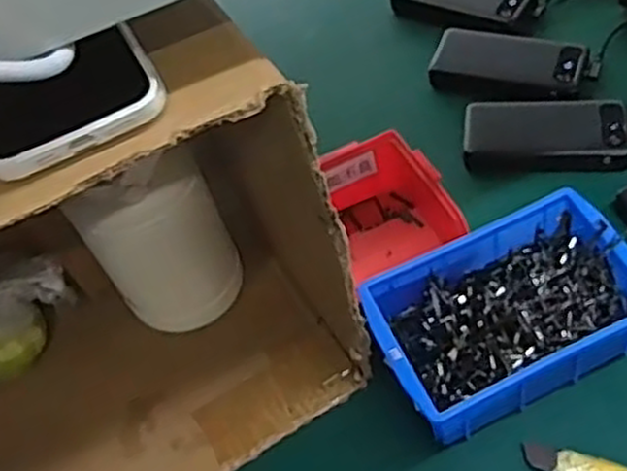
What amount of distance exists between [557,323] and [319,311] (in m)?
0.205

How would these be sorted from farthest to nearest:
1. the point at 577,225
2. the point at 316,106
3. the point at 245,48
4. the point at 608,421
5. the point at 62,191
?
the point at 316,106 → the point at 577,225 → the point at 608,421 → the point at 245,48 → the point at 62,191

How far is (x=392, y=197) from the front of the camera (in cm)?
74.9

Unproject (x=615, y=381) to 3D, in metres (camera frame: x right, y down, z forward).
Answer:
(0.235, 0.114, 0.583)

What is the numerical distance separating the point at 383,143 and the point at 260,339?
20.4 centimetres

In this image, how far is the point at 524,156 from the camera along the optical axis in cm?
74.2

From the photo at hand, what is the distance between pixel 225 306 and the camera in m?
0.688

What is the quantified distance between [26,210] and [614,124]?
560 millimetres

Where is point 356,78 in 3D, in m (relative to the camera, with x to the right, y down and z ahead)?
(0.049, -0.173, 0.866)

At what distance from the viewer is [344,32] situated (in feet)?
2.981

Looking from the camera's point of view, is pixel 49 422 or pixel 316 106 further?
pixel 316 106

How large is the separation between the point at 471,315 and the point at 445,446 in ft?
0.335

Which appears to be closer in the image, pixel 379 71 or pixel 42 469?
pixel 42 469

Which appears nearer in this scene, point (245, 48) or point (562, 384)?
point (245, 48)

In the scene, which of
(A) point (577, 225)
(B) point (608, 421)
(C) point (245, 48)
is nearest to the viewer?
(C) point (245, 48)

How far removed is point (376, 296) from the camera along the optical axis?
2.048 ft

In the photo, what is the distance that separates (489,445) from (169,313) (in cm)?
27.9

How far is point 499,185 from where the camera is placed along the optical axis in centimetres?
74.7

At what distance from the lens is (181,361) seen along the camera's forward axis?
0.691 meters

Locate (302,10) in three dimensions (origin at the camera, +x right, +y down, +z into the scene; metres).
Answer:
(-0.011, -0.266, 0.941)

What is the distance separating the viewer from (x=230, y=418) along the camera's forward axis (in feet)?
2.092

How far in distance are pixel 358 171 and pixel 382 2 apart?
303mm

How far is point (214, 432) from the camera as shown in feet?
2.071
